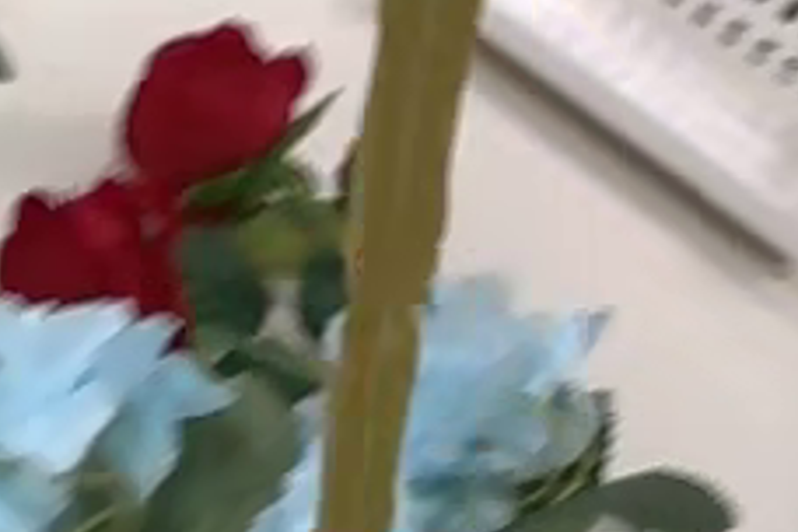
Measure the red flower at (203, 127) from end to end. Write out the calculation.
Actual size ≈ 7.0 cm
Edge pixels: (176, 189), (247, 29)
Size in the image = √((247 - 176)² + (189 - 29)²) = 175 px
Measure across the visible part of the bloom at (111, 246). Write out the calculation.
Actual size ≈ 5.8 cm
Edge pixels: (9, 232), (175, 255)
Size in the image = √((175 - 9)² + (255 - 232)²) = 168 px
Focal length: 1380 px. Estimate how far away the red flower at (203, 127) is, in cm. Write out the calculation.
Distance from the camera = focal length × actual size / size in the image = 1380 × 7.0 / 175 = 55.2 cm
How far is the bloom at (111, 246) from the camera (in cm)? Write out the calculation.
Distance from the camera = focal length × actual size / size in the image = 1380 × 5.8 / 168 = 47.6 cm
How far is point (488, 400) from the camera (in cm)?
39.9
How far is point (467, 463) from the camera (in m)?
0.397
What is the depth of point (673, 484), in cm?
36.5
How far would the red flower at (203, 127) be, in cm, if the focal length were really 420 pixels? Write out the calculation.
Distance from the camera = focal length × actual size / size in the image = 420 × 7.0 / 175 = 16.8 cm
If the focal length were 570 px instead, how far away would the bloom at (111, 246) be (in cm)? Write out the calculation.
Distance from the camera = focal length × actual size / size in the image = 570 × 5.8 / 168 = 19.7 cm
